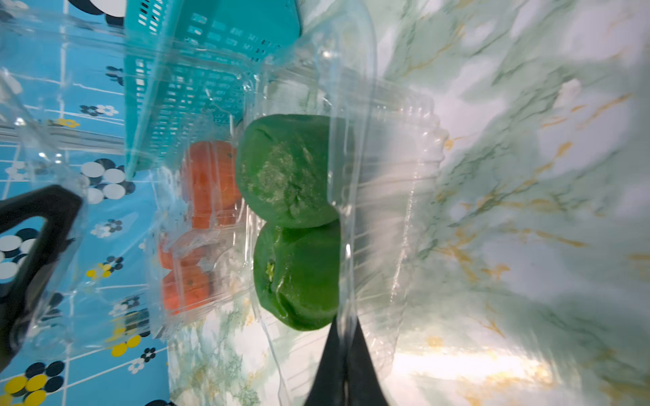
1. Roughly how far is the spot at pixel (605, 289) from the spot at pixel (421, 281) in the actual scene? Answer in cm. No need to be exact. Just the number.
7
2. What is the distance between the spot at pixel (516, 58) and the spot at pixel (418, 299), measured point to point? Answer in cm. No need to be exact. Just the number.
13
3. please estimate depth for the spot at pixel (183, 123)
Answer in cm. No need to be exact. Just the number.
26
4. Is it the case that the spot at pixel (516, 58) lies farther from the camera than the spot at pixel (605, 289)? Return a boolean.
true
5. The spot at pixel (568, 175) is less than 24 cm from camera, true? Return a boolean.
true
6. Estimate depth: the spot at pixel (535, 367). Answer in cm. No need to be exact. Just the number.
10
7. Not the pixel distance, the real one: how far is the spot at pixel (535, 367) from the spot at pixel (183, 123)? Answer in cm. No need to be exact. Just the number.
35
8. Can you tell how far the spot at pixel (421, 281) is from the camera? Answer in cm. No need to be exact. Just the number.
14
